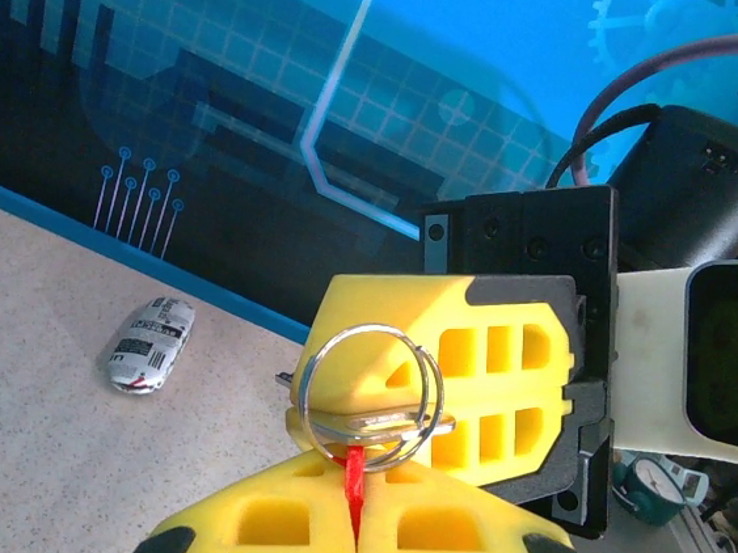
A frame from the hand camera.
**the depth at the red plastic tag seen at (353, 481), in centimeters? Roughly is fine. Number only.**
7

**Measure the spot at pixel (362, 346) to the spot at pixel (462, 152), straight line. In centimeters, please. Roughly is fine. Number only.**
61

**Looking at this photo, is the spot at pixel (362, 346) or the spot at pixel (0, 307) farther from where the picture was taken?**
spot at pixel (0, 307)

**Can you tell if the flat grey key seen at (392, 425) is more than 4 cm away from the camera? True or false?**
True

**the spot at pixel (207, 84) or the spot at pixel (273, 498) nearer to camera**
spot at pixel (273, 498)

**the spot at pixel (566, 507) vs the spot at pixel (701, 174), which is further away**
spot at pixel (701, 174)

**How far off is the spot at pixel (462, 152) from whoever took this picture, in centimeters? Roughly is fine. Number only.**
66

**Tell me how far it is between the spot at pixel (701, 174) and the flat grey key seen at (392, 425). In centimeters, please. Roughly is fine. Number only.**
16

